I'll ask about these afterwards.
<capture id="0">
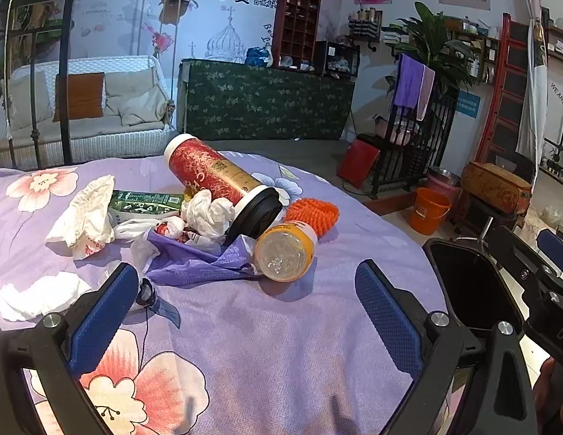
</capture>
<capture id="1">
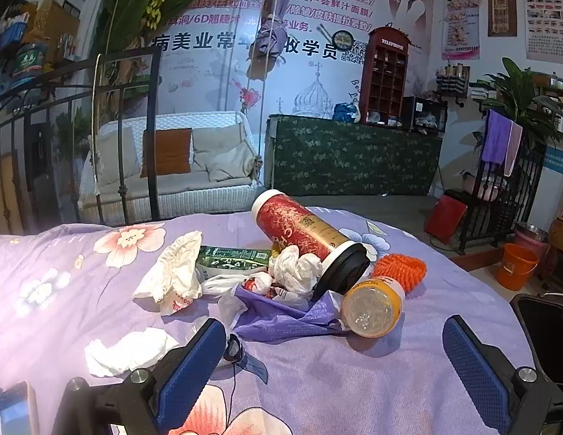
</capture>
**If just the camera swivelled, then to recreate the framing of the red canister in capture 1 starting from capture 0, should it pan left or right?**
left

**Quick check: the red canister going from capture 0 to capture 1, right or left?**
right

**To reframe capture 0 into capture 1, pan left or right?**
left

